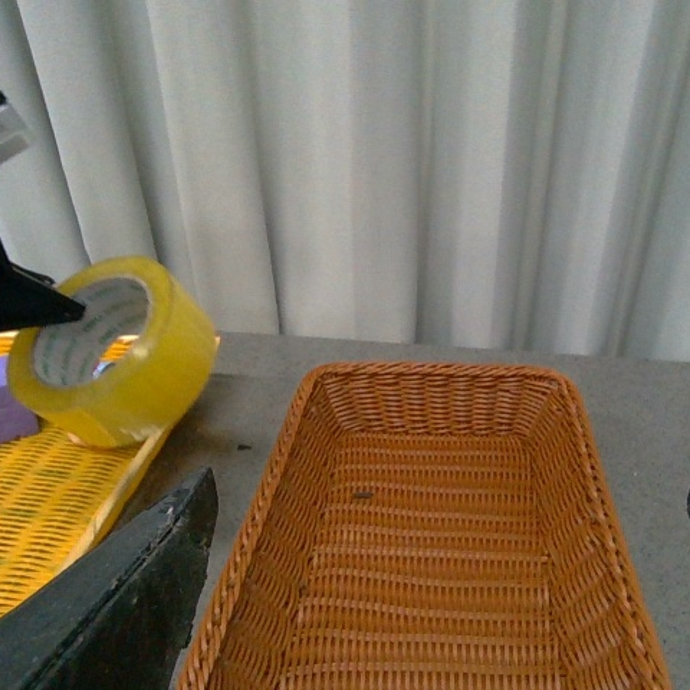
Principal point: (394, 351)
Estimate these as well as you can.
Vector, fingertips to the tape, camera axes x right, y down, z forward, cm. [-22.0, -6.8, 35.6]
